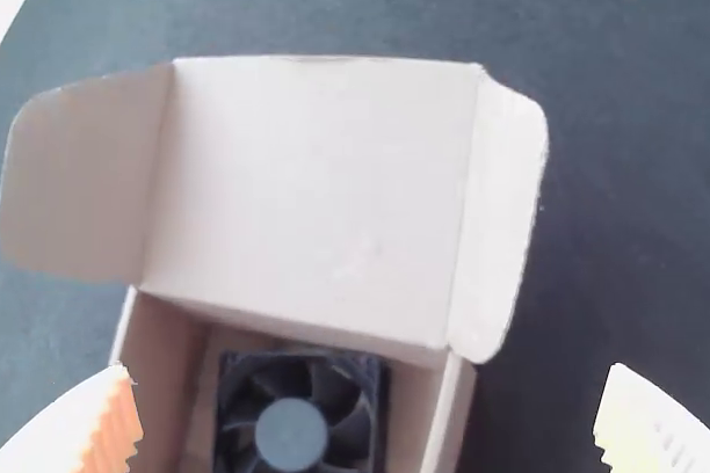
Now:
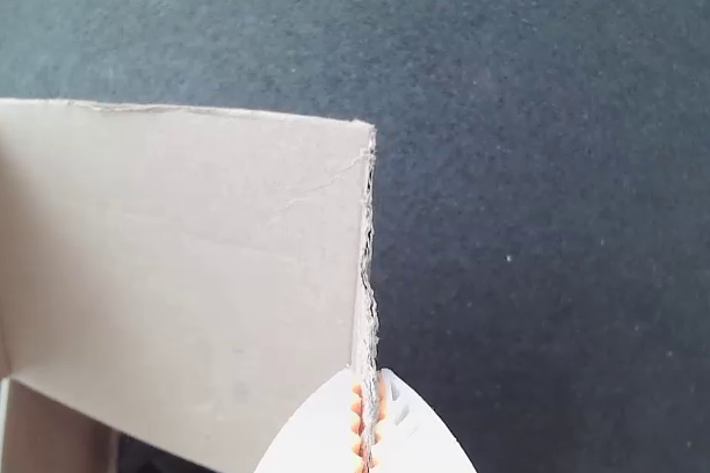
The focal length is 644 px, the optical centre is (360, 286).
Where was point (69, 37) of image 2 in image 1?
[154, 54]
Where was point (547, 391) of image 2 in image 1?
[577, 310]
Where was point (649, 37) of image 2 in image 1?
[636, 55]
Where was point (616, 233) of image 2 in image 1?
[620, 194]
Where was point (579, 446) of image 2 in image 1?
[606, 353]
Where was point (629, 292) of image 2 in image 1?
[633, 236]
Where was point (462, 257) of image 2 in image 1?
hidden
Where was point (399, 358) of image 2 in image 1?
hidden
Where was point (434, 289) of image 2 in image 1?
hidden
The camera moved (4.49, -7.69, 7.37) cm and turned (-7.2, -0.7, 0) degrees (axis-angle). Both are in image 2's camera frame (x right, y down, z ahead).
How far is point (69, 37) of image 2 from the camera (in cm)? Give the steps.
In image 1: (154, 54)
Lens distortion: too large to triangulate
Depth by eye: about 39.7 cm
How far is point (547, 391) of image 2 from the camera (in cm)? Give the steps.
In image 1: (577, 310)
Lens distortion: too large to triangulate
Depth by eye: about 27.4 cm
